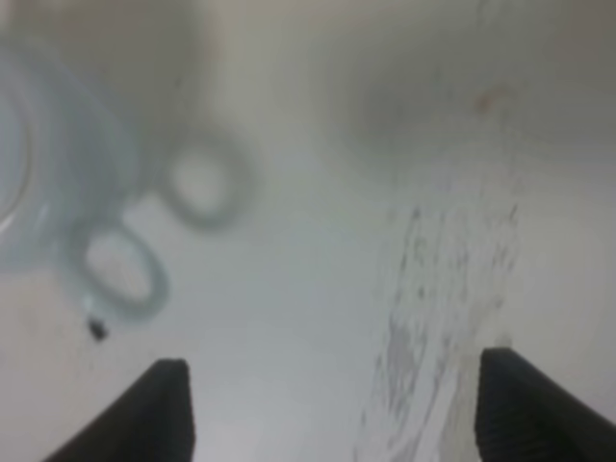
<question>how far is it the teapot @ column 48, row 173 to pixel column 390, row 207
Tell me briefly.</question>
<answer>I'd say 13.1 cm.</answer>
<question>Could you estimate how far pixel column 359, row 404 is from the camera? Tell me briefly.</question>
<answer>Roughly 21.9 cm from the viewpoint.</answer>
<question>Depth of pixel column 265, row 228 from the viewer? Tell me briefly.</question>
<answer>The camera is 21.9 cm from pixel column 265, row 228.</answer>
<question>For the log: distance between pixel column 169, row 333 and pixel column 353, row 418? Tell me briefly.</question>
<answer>About 7.7 cm, straight-line.</answer>
